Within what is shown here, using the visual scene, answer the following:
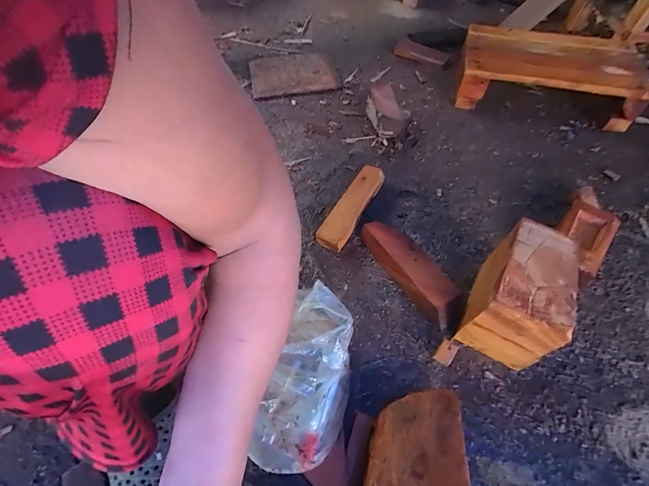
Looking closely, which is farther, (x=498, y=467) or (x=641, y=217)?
(x=641, y=217)

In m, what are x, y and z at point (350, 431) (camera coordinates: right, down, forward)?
(0.034, 0.241, 0.433)

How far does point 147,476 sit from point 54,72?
0.43 meters

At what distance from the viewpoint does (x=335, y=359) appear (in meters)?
0.40

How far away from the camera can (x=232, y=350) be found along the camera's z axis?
23.5cm

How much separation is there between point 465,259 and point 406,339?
188 millimetres

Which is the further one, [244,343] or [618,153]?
[618,153]

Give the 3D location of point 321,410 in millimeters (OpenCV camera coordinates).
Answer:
(-4, 189, 384)

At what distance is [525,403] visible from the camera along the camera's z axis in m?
0.46

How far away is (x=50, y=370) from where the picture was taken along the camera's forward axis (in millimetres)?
129

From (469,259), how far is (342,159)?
1.083 ft

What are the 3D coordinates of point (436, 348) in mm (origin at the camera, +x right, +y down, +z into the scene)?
(163, 153, 495)

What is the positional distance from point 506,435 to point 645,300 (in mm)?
348

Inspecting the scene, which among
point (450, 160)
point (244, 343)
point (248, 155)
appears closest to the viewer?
point (248, 155)

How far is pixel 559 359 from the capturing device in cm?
49.1

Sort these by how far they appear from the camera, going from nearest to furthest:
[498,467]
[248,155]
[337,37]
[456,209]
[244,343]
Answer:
[248,155]
[244,343]
[498,467]
[456,209]
[337,37]

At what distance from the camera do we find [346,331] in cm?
40.6

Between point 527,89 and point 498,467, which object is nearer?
point 498,467

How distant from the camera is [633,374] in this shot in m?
0.48

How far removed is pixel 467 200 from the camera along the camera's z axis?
2.149ft

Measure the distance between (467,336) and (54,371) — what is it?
474mm

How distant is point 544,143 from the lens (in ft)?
2.51

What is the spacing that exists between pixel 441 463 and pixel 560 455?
18.9 cm
